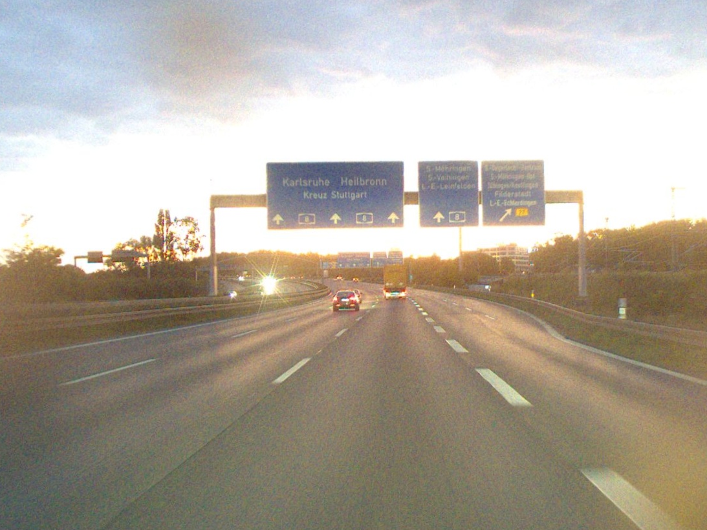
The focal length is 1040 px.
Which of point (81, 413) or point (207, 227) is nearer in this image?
point (81, 413)

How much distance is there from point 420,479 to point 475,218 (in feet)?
198

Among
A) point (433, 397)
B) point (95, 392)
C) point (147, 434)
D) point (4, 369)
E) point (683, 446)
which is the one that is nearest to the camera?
point (683, 446)

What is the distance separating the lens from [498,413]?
13.3 meters

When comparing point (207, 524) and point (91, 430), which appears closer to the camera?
point (207, 524)

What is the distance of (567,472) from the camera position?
886 cm

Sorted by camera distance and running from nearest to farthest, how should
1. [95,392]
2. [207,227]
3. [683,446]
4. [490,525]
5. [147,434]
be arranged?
[490,525]
[683,446]
[147,434]
[95,392]
[207,227]

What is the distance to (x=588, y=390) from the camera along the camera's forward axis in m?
16.4

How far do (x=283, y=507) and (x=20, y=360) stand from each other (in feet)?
60.9

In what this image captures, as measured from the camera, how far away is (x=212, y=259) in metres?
69.1

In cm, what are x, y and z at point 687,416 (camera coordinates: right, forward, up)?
(421, 1292, -182)

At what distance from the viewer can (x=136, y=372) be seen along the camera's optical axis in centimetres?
2096

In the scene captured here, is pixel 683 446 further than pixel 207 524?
Yes

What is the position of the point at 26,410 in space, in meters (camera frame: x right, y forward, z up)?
(-4.36, 14.22, -1.86)

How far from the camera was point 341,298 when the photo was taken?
74328mm

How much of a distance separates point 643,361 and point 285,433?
13.4 m

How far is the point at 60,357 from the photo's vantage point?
2617 cm

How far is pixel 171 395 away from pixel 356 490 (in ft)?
27.6

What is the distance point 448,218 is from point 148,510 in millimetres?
61477

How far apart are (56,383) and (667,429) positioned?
35.6 ft

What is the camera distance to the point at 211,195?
69389 millimetres

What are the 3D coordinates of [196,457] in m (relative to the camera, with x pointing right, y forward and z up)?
(-1.49, 9.99, -1.75)

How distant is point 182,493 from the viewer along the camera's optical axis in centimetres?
815
